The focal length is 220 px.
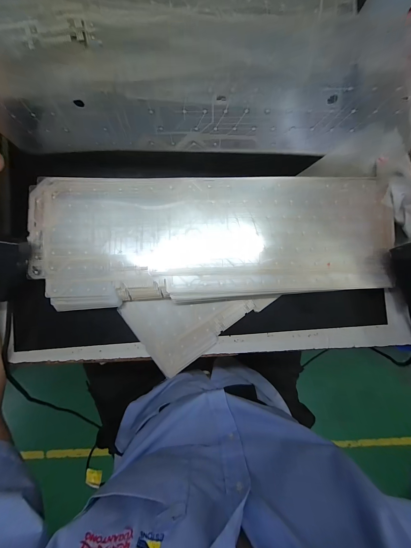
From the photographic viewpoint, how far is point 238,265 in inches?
10.18

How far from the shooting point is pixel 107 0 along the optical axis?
0.757 feet

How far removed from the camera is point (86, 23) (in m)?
0.231

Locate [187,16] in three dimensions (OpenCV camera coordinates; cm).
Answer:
(-1.9, -27.2, 23.3)

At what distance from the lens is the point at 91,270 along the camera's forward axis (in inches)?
10.24

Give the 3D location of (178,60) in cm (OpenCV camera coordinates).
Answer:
(-2.8, -22.7, 23.6)

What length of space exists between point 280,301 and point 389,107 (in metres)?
0.295

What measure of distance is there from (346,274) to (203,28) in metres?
0.313

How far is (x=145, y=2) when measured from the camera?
232mm

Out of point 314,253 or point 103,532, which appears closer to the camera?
point 103,532

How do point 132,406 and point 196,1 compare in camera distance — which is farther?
point 132,406

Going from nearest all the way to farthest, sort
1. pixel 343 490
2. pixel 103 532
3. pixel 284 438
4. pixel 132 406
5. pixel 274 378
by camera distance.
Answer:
pixel 103 532 → pixel 343 490 → pixel 284 438 → pixel 132 406 → pixel 274 378

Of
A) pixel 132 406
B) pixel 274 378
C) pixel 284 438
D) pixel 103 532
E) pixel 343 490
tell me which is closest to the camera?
pixel 103 532

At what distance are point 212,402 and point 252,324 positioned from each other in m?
0.155

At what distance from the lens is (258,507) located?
0.685ft

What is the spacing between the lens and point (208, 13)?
0.773 ft

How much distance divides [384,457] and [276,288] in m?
0.390

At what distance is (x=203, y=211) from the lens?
261 mm

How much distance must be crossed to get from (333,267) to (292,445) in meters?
0.239

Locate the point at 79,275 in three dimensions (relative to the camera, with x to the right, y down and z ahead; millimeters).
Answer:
(-147, 1, 258)

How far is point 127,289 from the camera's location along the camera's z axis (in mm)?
262

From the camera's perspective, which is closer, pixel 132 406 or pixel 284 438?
pixel 284 438

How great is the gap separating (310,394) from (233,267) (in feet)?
1.882
